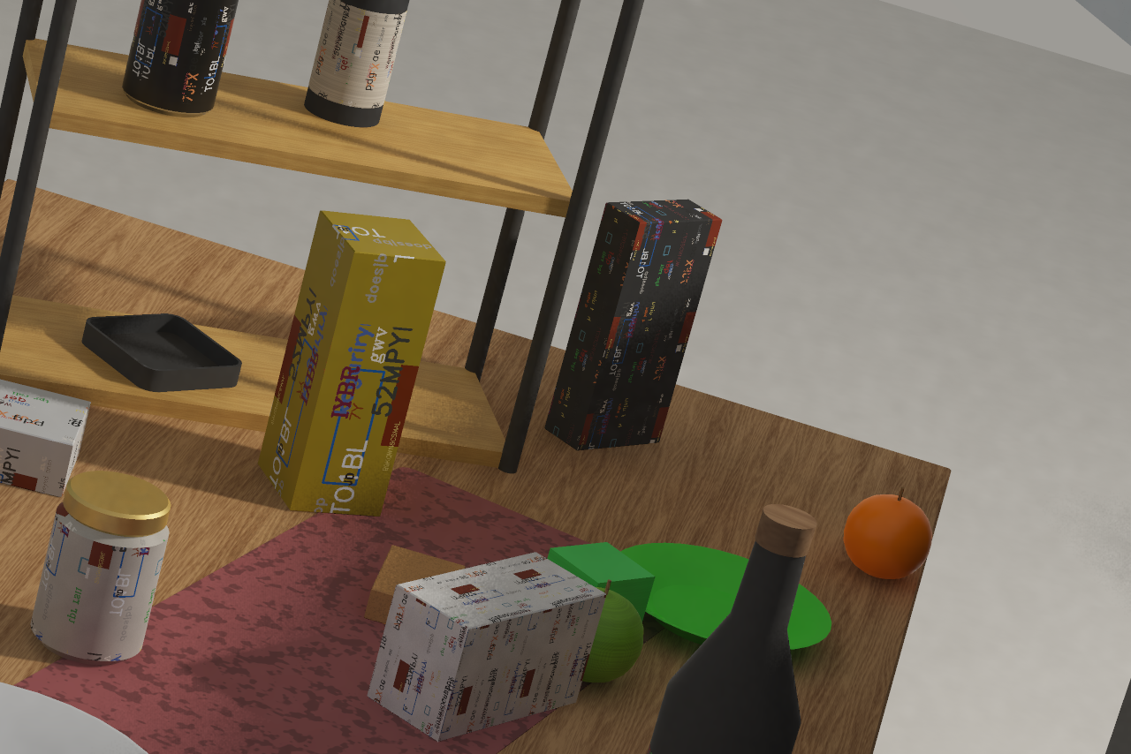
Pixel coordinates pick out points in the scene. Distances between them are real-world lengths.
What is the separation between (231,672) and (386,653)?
9.8cm

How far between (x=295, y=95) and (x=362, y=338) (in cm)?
27.5

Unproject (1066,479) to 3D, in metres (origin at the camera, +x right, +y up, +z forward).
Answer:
(0.630, -0.129, 4.991)

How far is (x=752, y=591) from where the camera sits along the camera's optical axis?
7.000 ft

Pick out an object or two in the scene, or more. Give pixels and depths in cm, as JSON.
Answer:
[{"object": "jar", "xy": [102, 568], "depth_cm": 240.7}, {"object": "tray", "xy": [161, 352], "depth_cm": 290.2}]

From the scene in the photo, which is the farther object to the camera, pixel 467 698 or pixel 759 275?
pixel 759 275

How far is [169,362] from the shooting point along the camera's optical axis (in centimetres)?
288.8

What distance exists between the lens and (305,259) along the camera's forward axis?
5.036 m

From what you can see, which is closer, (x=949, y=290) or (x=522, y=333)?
(x=522, y=333)

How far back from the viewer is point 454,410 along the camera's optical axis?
2.950 meters

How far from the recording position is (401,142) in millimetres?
2857

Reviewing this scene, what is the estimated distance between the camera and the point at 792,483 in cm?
302.3

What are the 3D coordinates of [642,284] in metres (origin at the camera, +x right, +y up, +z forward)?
(0.057, 0.068, 2.939)

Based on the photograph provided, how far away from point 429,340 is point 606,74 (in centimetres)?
39.2

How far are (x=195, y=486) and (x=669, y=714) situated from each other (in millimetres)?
663

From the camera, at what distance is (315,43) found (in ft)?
19.412

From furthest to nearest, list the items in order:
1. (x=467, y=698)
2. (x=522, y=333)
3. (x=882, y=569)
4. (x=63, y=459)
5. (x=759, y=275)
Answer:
1. (x=759, y=275)
2. (x=522, y=333)
3. (x=882, y=569)
4. (x=63, y=459)
5. (x=467, y=698)

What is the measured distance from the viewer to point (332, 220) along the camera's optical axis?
8.898 ft
